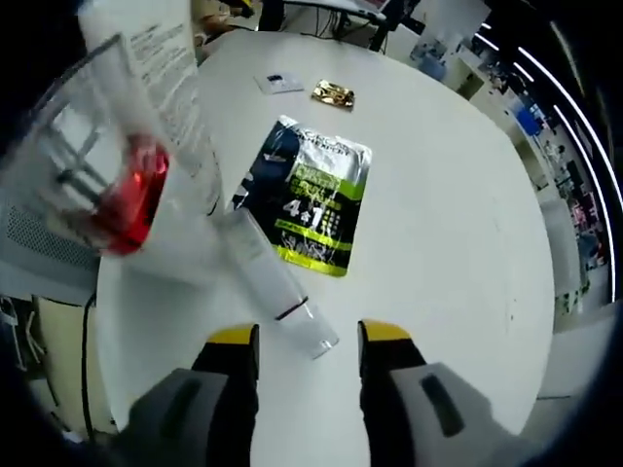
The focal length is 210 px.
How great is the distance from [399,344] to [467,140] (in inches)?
18.66

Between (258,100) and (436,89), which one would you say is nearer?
(258,100)

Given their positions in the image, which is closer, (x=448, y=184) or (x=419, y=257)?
(x=419, y=257)

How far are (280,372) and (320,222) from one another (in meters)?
0.133

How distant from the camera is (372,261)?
18.1 centimetres

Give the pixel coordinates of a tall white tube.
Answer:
(161,53)

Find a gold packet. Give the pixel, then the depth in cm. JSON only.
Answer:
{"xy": [333, 93], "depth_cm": 25.7}

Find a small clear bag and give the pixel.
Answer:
[277,82]

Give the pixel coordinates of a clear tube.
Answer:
(265, 280)

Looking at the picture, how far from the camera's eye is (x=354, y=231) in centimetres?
18.4

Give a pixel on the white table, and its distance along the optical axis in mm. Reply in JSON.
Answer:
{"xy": [449, 224], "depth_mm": 218}

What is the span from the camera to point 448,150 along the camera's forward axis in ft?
0.908

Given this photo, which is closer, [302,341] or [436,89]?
[302,341]

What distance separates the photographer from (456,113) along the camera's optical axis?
0.362m

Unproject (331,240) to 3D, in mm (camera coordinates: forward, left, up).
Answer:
(175, -19, -7)

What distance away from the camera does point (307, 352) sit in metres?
0.145

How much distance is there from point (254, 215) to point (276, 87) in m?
0.210

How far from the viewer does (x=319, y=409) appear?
5.05 inches

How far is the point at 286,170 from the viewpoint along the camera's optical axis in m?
0.190

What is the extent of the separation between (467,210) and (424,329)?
0.623ft

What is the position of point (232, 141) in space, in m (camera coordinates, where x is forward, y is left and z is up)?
(0.196, 0.084, 0.099)

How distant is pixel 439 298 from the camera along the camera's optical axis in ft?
0.598
